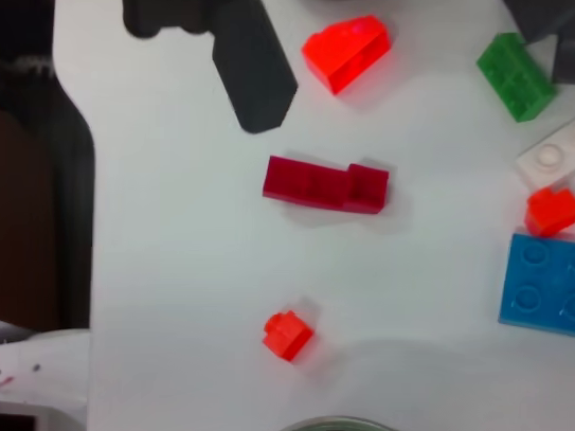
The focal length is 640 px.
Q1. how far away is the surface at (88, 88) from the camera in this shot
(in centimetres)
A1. 31.1 cm.

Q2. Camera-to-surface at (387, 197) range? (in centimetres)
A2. 25.5 cm.

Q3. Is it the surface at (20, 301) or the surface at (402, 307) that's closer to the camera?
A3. The surface at (402, 307).

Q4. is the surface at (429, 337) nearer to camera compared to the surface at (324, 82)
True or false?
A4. True.

